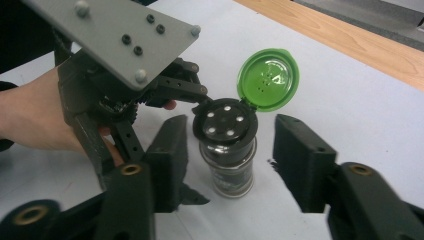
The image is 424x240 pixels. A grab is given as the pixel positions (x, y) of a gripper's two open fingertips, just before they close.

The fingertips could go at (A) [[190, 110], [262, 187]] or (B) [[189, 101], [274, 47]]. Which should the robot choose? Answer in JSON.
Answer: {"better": "A", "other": "slips"}

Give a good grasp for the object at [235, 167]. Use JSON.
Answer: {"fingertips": [[186, 131], [303, 113]]}

